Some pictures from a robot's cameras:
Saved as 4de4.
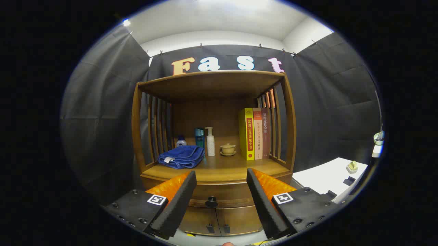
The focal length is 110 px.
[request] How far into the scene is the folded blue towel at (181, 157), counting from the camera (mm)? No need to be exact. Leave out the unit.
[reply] 451
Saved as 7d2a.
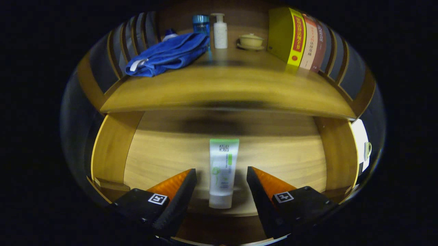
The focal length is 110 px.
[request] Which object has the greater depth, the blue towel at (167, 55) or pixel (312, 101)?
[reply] blue towel at (167, 55)
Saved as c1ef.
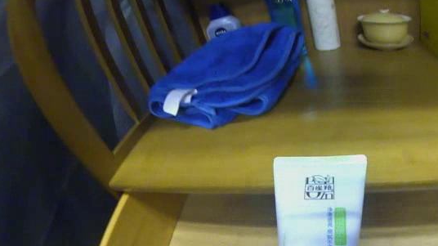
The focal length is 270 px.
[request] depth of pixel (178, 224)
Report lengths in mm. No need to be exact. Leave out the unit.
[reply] 382
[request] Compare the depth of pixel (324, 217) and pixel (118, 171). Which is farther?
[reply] pixel (118, 171)
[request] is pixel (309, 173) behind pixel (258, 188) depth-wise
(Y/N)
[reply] N
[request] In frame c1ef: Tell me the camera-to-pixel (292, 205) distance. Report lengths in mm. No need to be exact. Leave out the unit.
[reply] 106
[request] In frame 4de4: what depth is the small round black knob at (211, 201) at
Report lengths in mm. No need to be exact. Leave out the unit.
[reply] 320
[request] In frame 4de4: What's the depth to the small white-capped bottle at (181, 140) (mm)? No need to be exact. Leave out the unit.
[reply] 697
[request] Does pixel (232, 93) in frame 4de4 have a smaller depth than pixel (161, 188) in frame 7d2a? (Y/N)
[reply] N
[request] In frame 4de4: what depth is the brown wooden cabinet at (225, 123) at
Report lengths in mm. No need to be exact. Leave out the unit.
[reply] 744
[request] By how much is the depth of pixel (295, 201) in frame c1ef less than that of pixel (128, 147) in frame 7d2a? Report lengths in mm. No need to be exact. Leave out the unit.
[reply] 112
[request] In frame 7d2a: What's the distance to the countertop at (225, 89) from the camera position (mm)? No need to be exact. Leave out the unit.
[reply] 123
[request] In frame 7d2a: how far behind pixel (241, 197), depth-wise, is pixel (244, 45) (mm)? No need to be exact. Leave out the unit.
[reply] 107
